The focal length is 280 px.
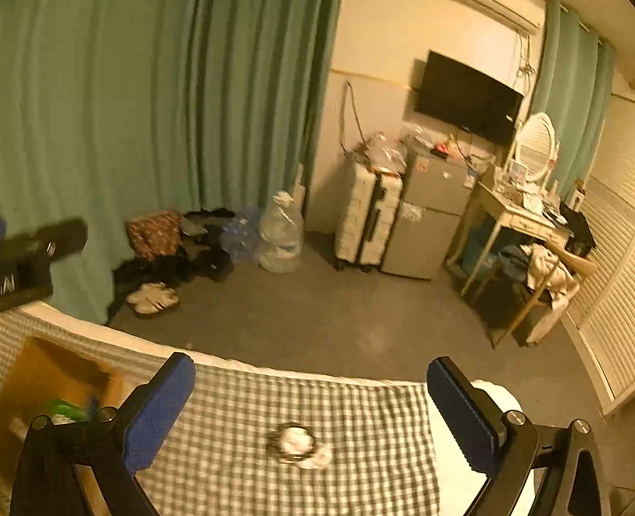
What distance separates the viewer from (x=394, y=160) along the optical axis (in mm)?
1364

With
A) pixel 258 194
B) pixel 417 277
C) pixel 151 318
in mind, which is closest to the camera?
pixel 151 318

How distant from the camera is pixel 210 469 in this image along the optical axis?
0.31m

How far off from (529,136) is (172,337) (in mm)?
2385

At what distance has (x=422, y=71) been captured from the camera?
1.31 metres

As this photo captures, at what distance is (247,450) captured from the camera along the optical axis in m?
0.34

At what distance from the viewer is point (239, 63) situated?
1.38 meters

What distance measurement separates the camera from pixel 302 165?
1.77 m

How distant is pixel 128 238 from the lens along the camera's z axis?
4.335 feet

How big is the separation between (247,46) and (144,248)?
138.0 centimetres

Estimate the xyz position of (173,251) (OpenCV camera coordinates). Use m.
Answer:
(-0.805, -0.044, 1.424)

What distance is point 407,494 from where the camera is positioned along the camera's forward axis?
0.30 meters

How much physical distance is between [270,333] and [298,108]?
131.7cm

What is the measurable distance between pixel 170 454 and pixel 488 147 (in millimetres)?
2084

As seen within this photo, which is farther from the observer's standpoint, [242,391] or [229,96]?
[229,96]

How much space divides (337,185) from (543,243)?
1434 mm

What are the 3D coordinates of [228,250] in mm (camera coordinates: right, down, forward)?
(-509, -47, 1547)

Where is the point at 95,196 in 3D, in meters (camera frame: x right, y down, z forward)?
(-0.990, -0.295, 0.938)

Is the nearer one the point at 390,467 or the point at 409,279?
the point at 390,467

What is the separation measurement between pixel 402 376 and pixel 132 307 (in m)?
1.37

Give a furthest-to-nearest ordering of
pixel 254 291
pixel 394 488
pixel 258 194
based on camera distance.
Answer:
pixel 258 194 → pixel 254 291 → pixel 394 488

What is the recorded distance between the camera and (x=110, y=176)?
1.03m

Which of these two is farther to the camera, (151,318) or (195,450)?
(151,318)
